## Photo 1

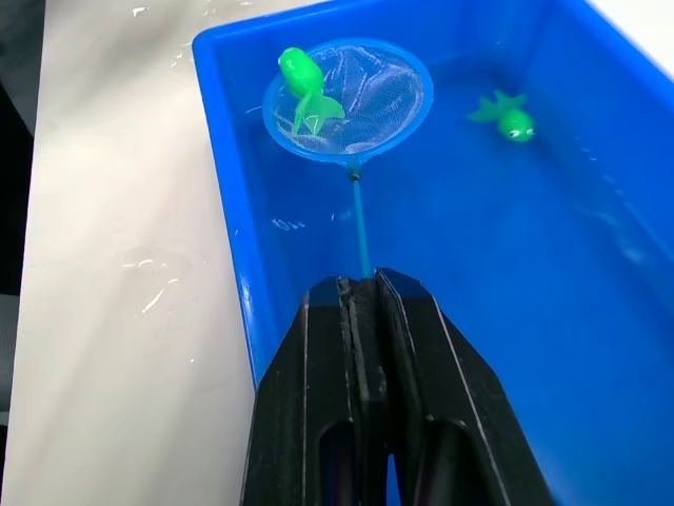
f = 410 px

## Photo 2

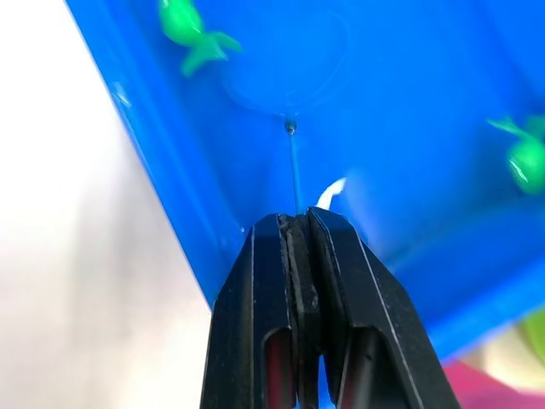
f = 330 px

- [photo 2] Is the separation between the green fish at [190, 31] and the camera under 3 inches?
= no
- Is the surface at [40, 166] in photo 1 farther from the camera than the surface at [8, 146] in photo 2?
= yes
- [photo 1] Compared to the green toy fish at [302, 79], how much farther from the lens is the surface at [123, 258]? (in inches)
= 2.4
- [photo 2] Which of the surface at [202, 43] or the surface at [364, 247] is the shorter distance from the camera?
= surface at [364, 247]
